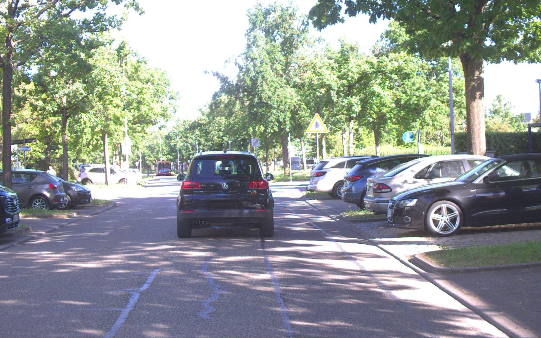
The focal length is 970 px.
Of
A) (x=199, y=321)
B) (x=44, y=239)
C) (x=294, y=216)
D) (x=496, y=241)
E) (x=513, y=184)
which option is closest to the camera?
(x=199, y=321)

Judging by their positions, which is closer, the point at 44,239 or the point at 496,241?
the point at 496,241

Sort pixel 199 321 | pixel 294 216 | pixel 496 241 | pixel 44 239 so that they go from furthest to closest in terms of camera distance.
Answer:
pixel 294 216
pixel 44 239
pixel 496 241
pixel 199 321

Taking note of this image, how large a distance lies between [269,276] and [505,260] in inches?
123

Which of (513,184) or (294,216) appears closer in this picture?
(513,184)

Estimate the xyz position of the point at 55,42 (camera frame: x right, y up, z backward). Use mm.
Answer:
(-7228, 4140, -32795)

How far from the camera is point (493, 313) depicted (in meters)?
9.26

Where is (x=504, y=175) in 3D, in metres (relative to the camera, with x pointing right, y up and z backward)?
(4.16, -0.17, -17.04)

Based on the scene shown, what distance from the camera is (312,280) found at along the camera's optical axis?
11933 mm

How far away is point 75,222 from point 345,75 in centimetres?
1423

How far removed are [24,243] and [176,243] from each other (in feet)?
13.9

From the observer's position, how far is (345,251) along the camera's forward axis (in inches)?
617

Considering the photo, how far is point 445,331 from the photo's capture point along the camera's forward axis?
8.54 m

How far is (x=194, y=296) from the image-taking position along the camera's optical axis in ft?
35.0

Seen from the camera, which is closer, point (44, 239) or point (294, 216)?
point (44, 239)

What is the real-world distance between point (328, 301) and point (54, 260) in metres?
6.79

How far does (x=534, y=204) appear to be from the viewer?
56.0 feet

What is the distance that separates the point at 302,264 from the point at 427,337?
552 centimetres

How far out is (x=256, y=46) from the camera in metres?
63.3

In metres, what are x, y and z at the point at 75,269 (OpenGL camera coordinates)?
(-2.78, -1.49, -13.86)

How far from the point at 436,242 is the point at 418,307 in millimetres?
6562

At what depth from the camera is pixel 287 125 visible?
65361 millimetres

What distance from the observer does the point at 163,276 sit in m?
12.5
